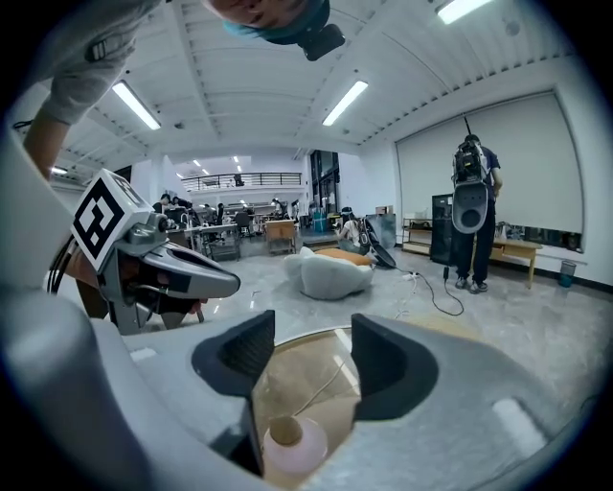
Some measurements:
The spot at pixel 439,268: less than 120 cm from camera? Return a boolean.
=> False
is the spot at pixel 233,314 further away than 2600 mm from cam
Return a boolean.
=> False
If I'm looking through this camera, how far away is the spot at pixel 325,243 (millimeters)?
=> 3450 mm.
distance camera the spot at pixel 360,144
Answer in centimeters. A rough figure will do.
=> 365 cm.
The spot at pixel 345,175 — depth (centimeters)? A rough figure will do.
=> 475 cm.
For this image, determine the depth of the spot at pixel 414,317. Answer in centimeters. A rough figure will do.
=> 84 cm.
